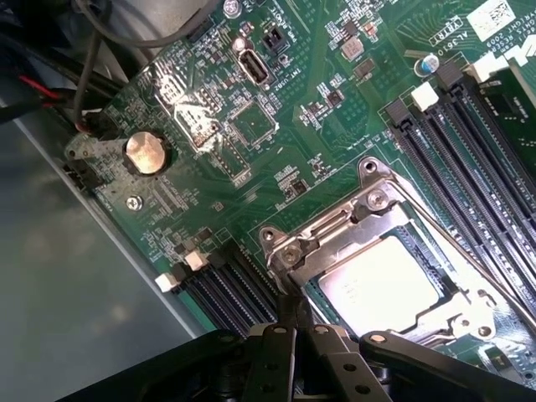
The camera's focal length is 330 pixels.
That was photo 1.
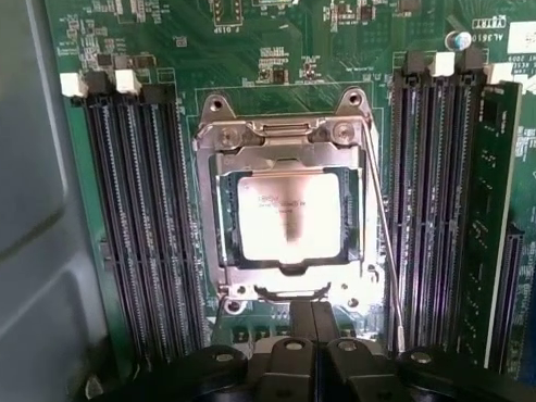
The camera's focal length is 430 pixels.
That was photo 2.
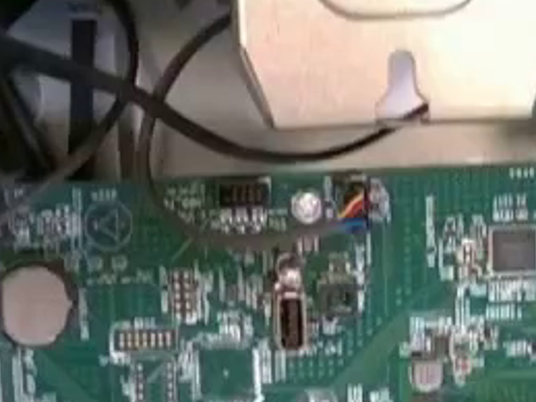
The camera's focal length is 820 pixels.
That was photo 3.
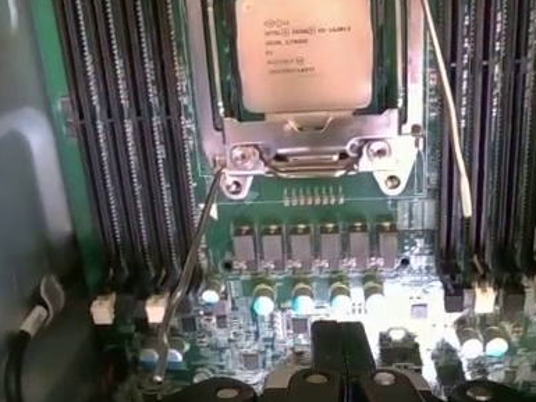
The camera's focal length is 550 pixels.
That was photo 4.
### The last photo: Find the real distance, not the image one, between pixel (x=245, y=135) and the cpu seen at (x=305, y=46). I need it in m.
0.036

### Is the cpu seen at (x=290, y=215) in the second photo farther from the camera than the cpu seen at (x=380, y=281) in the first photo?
yes

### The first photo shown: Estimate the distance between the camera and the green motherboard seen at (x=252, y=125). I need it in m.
0.148

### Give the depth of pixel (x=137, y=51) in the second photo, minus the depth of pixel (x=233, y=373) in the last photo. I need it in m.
-0.062

